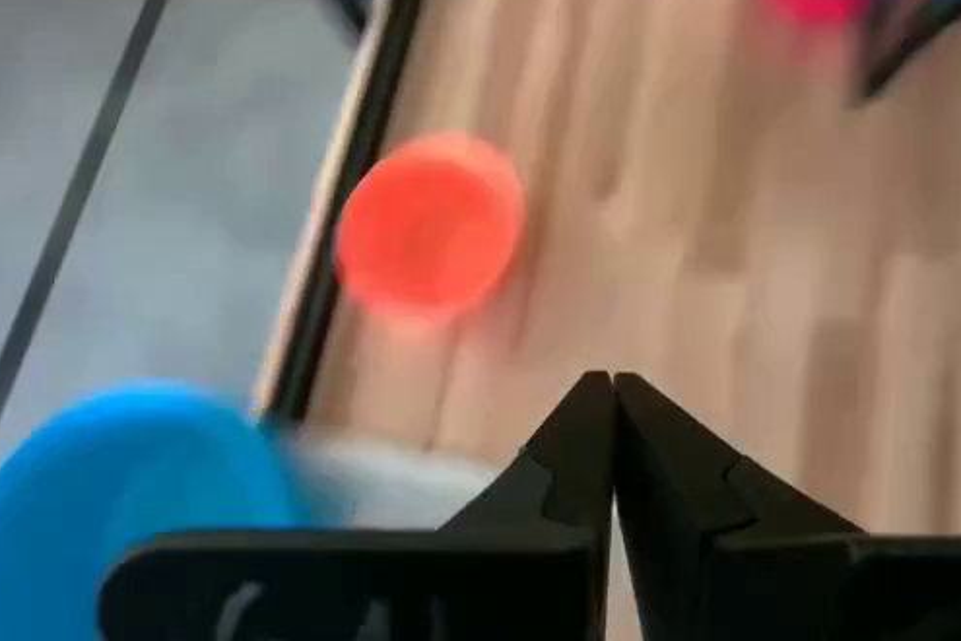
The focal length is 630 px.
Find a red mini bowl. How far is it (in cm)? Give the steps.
Location: (431, 224)
Edges: (344, 209), (519, 238)
Size in the image = √((519 - 344)² + (238 - 209)²) = 177 px
Physical size ≈ 11.6 cm
Distance from the camera = focal length · physical size / size in the image = 630 · 11.6 / 177 = 41.3 cm
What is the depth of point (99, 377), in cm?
135.5
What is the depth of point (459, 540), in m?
0.034
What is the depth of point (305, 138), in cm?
141.8
